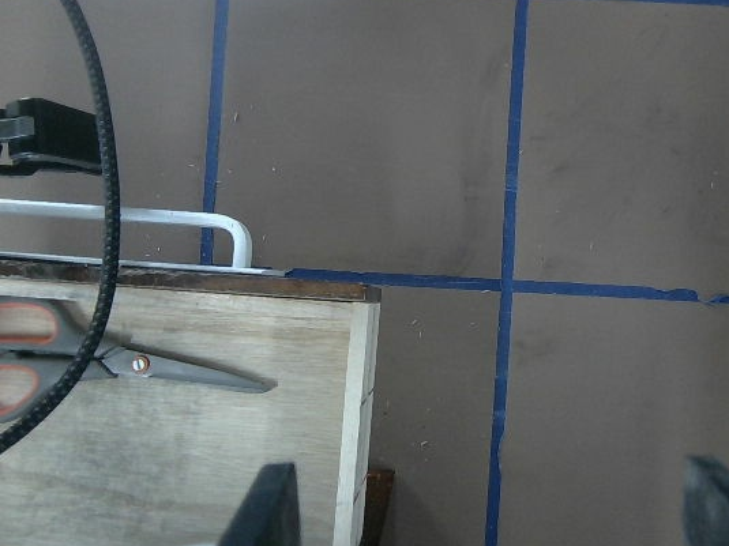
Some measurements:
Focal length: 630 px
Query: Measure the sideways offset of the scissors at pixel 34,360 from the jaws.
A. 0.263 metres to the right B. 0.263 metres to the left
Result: B.
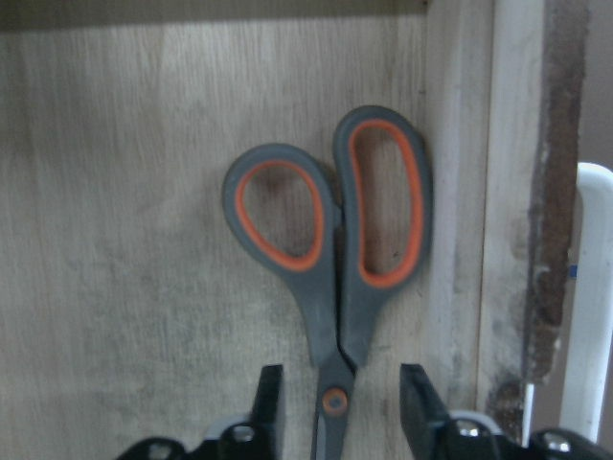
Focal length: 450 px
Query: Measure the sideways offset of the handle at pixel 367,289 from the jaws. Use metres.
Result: 0.012 metres to the right
